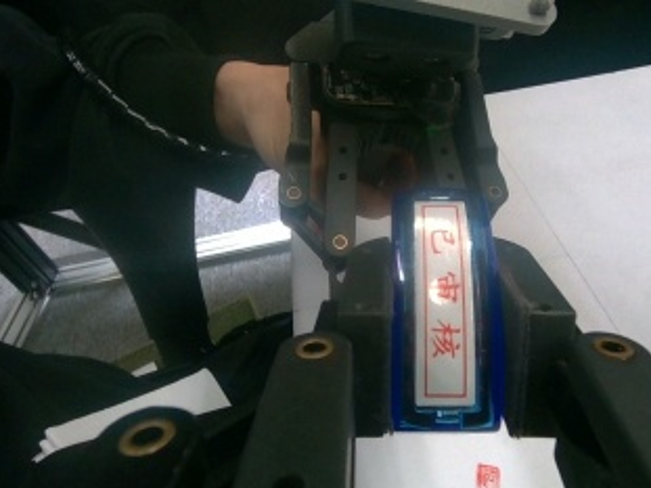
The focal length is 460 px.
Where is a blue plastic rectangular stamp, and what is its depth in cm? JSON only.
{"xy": [446, 319], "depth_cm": 8.1}
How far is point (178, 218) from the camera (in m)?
0.388
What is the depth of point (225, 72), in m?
0.244
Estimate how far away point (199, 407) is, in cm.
29.3
